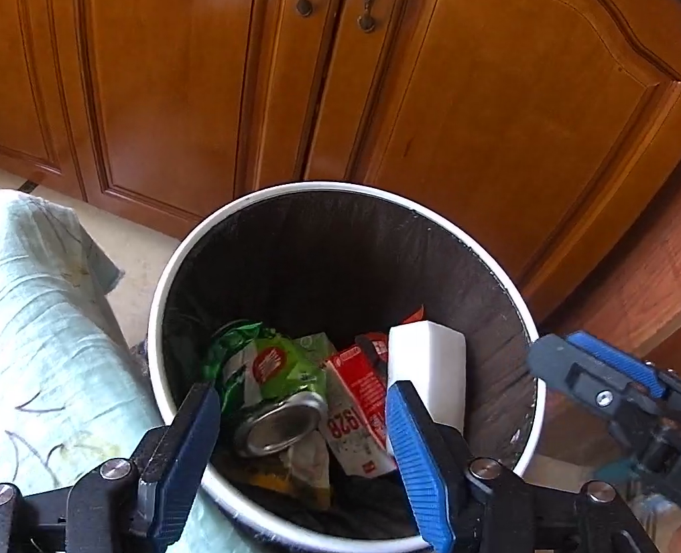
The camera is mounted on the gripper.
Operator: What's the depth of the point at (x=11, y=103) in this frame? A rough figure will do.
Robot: roughly 584 mm
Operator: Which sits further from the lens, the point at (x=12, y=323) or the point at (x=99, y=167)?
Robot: the point at (x=99, y=167)
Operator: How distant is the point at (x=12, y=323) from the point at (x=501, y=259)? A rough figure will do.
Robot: roughly 585 mm
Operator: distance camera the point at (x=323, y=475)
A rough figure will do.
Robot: roughly 229 mm
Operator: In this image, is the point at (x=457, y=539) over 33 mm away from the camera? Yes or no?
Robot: yes
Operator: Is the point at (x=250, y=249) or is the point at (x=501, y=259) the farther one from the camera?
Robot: the point at (x=501, y=259)
